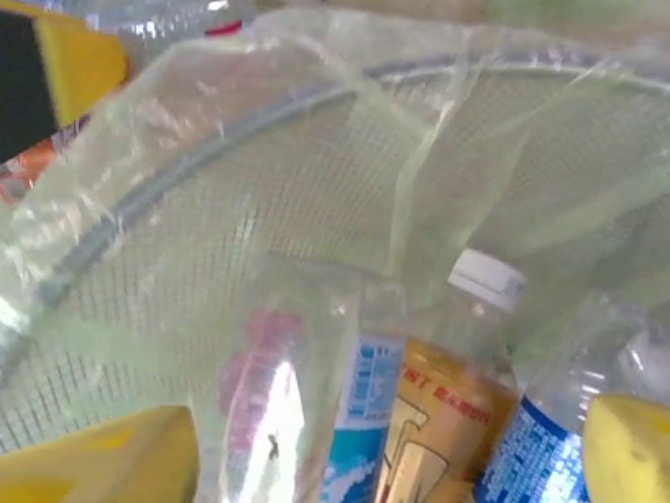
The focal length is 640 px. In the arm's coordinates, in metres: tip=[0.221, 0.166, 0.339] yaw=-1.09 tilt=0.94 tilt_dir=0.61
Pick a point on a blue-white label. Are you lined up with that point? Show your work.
Blue-white label: at (360, 434)
Spot straight below the gripper: (468, 487)
Gap right in the image ≈ -0.029 m
Gap up in the image ≈ 0.014 m
Image right, in the arm's axes = (cos(yaw), sin(yaw)) = (cos(-1.09), sin(-1.09)) = (0.462, -0.887)
Image up, in the arm's axes = (-sin(yaw), cos(yaw)) = (0.887, 0.462)
Move = gap right × image right + gap up × image up = -0.029 × (0.462, -0.887) + 0.014 × (0.887, 0.462) = (-0.001, 0.032) m
Goal = tip + move = (0.221, 0.166) + (-0.001, 0.032) = (0.220, 0.198) m
Distance to move = √((-0.001)² + 0.032²) = 0.032 m
Lined up (within 0.02 m)? 0.032 ≥ 0.02, so no
